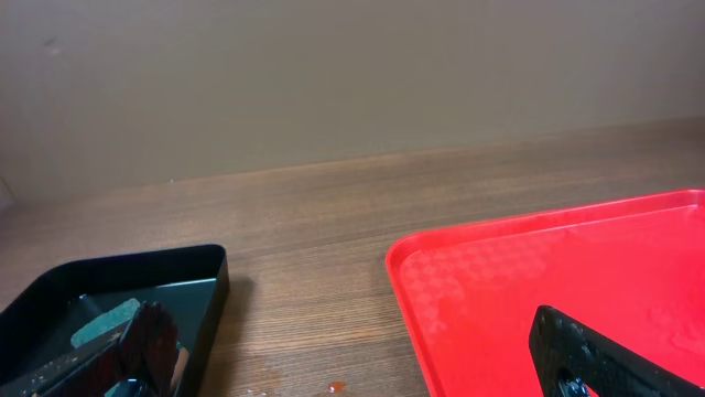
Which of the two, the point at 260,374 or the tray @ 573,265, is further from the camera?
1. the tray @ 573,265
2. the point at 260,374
1
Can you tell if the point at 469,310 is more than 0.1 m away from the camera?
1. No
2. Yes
2
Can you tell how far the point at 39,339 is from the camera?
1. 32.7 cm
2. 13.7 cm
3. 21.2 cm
1
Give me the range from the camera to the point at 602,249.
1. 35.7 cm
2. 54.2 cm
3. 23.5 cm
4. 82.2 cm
1
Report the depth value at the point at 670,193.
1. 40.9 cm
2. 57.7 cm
1
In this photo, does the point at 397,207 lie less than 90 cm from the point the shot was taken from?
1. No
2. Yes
2
